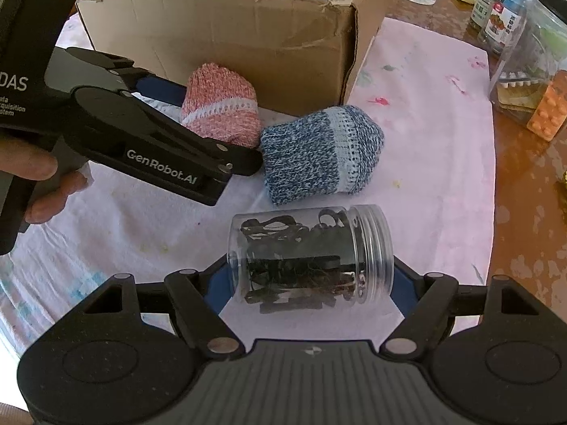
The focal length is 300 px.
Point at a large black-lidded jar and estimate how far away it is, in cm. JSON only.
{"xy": [553, 53], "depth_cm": 18.5}
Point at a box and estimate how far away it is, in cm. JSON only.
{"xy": [242, 32], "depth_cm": 17.8}
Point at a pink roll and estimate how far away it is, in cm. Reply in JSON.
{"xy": [220, 110], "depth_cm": 19.0}
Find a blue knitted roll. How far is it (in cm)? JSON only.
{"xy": [323, 153], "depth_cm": 17.3}
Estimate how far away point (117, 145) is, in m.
0.103
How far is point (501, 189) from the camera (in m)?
0.211
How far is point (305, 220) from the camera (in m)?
0.132
